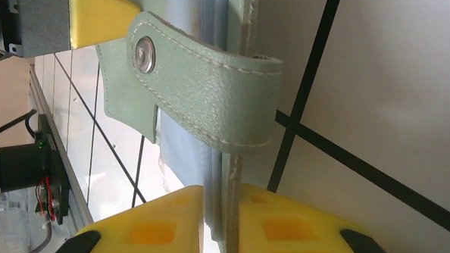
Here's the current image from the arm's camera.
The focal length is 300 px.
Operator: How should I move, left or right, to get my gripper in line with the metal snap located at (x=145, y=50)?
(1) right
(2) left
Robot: 2
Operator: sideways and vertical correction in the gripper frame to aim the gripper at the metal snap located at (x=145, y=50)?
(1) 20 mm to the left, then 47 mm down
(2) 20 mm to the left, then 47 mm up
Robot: 2
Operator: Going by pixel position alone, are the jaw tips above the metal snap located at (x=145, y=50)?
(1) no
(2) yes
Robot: 1
